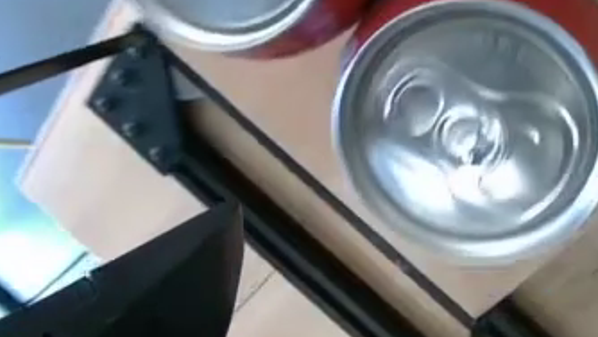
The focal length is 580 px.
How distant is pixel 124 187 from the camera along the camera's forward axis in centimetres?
36.0

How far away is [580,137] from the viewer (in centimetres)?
12.9

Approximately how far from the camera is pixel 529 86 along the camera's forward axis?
13.2 centimetres

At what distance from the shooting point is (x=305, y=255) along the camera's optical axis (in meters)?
0.320

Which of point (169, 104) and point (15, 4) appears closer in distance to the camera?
point (169, 104)

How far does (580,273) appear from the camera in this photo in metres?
0.281

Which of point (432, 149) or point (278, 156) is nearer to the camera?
point (432, 149)

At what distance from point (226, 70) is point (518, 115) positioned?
0.157m

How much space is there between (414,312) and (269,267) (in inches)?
3.38

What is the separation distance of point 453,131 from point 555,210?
0.032 m

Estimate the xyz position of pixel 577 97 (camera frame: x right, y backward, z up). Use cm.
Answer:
(6.5, -12.7, 1.6)

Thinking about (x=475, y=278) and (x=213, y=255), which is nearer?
(x=213, y=255)

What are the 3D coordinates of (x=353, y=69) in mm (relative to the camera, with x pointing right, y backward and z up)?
(15, -151, 26)

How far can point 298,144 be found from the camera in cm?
26.2

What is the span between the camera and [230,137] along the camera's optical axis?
0.319m

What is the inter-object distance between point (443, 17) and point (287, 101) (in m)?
0.127

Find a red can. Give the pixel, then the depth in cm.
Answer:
(471, 133), 14.1 cm

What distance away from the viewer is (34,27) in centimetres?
139.0
